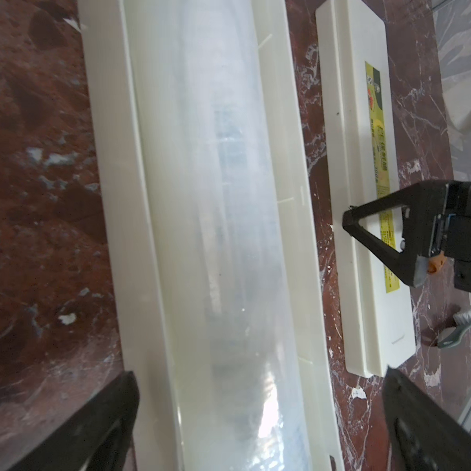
<question>Lateral shift needed to align the end effector with the yellow-green label, in millimetres? Format: JSON Count right as positive.</question>
<answer>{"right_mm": 119}</answer>
<question>What distance is the plastic wrap roll from the camera at, in millimetres? Format: JSON</question>
<answer>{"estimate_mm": 126}</answer>
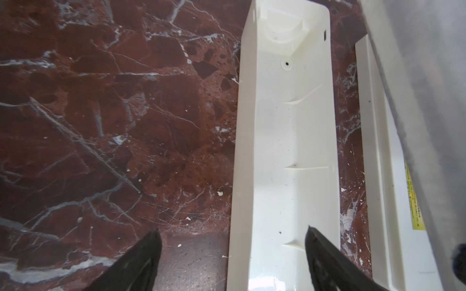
<question>Lateral shift needed to align the end effector with the yellow-green label, in millimetres? Format: JSON Positive means right.</question>
<answer>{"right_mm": 235}</answer>
<question>What distance is the yellow-green label from the camera at, in millimetres? Format: JSON</question>
<answer>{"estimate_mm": 207}</answer>
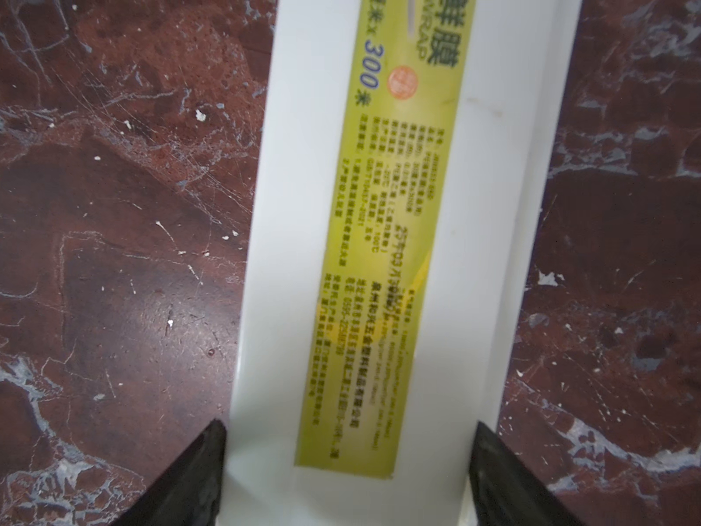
<question>Lateral shift needed to align the end effector with the yellow-green label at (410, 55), in millimetres? Format: JSON Use signs: + is right.</question>
<answer>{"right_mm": 17}</answer>
<question>What distance is the yellow-green label from the camera at, in millimetres? Format: JSON</question>
<answer>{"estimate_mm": 78}</answer>
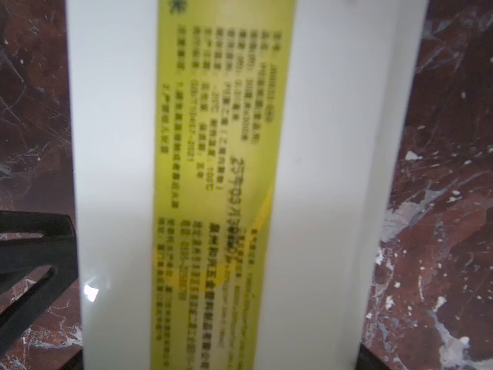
<question>What distance is the yellow-green label from the camera at, in millimetres? Format: JSON</question>
<answer>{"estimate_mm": 52}</answer>
